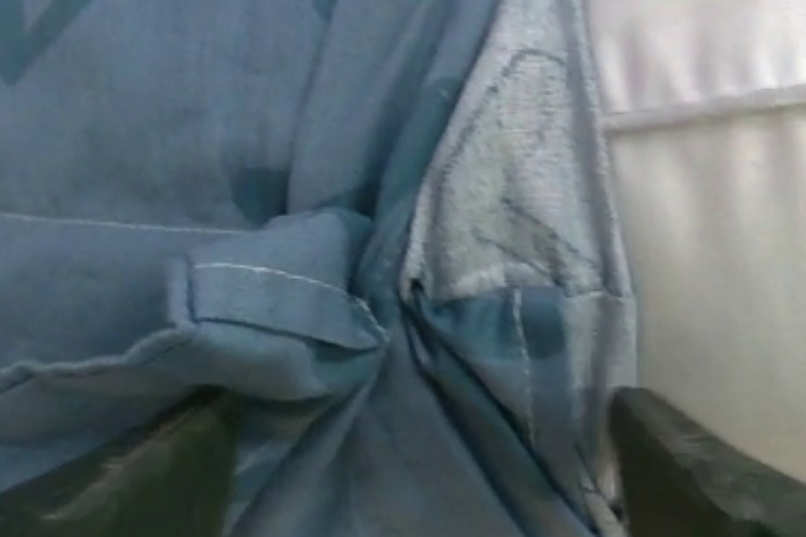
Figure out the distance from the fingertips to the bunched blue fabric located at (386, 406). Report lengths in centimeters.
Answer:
0.9 centimeters
